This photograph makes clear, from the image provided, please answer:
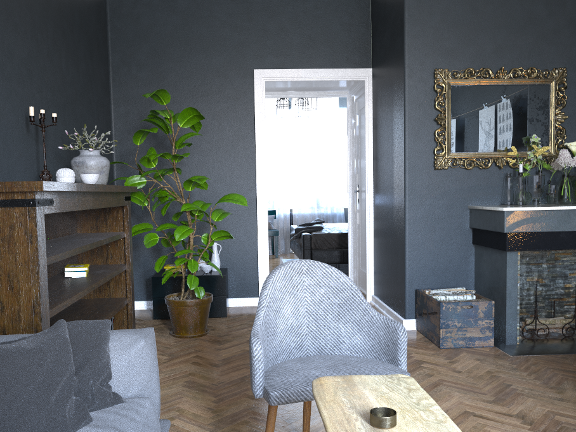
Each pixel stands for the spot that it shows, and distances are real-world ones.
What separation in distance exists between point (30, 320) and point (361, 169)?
14.6 ft

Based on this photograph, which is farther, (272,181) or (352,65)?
(272,181)

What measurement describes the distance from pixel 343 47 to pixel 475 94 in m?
1.56

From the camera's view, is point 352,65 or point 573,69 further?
point 352,65

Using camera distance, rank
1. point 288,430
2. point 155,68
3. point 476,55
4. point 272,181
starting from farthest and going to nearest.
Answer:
point 272,181 → point 155,68 → point 476,55 → point 288,430

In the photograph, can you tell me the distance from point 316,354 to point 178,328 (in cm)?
214

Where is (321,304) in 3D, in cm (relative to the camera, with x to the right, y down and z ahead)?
(15, 38, 242)

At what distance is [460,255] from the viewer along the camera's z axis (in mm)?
4481

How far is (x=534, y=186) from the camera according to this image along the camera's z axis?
4.28 metres

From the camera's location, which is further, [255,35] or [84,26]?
[255,35]

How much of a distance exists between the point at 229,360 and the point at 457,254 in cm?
201

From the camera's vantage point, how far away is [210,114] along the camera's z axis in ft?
17.7

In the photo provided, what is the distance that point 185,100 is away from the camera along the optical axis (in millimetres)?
5388

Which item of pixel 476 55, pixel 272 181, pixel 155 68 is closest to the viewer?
pixel 476 55

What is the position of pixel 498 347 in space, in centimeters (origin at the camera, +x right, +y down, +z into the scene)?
(146, 91, 390)

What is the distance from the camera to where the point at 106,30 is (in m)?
5.26

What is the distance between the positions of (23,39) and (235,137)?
243cm

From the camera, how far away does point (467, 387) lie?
10.2ft

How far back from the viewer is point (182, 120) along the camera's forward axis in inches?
168

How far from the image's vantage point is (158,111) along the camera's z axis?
14.6 ft

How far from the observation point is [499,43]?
14.5 feet

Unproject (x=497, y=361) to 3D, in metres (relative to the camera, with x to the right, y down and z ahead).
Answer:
(1.34, 0.93, 3.60)

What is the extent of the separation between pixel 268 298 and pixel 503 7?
133 inches
